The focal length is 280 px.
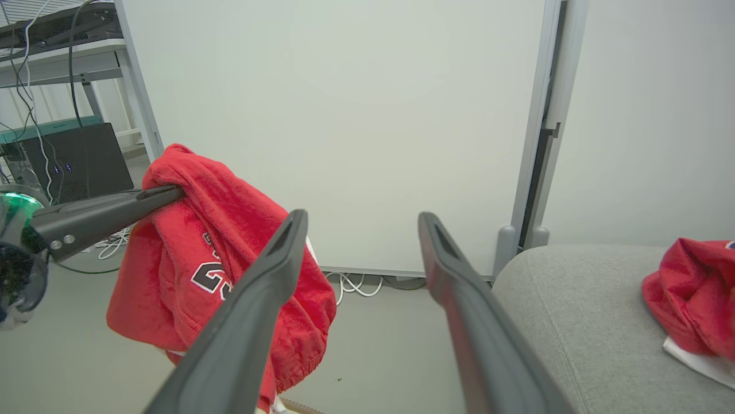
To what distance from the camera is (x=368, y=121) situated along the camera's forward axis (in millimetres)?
666

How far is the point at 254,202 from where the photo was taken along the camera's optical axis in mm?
196

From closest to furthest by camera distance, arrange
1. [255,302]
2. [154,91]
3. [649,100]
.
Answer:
[255,302]
[649,100]
[154,91]

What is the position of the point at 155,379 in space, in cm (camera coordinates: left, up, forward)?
(49.1, -40.9, 63.0)

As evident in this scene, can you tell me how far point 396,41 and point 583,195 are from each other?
55.9cm

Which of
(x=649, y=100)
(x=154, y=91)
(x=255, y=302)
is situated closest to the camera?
(x=255, y=302)

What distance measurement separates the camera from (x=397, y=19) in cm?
56.7

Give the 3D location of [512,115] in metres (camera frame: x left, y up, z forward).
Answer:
(-0.321, 0.194, 0.608)

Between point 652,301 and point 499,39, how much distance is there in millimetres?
512

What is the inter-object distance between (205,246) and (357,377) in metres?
0.572

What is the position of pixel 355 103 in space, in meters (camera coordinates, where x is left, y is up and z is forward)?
(0.025, 0.235, 0.654)

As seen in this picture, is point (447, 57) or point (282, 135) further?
point (282, 135)

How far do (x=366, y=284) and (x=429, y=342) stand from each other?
0.884 ft

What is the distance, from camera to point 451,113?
2.060 ft

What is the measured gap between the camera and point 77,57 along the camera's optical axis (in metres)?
0.777

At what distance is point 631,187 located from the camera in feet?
2.040

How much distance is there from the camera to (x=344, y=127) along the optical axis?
2.235 feet

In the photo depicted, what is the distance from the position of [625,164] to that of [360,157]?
1.970 feet

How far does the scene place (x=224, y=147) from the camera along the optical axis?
0.758m

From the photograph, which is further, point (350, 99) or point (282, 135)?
point (282, 135)

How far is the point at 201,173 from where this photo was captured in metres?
0.181

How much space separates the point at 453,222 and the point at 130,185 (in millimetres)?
2181
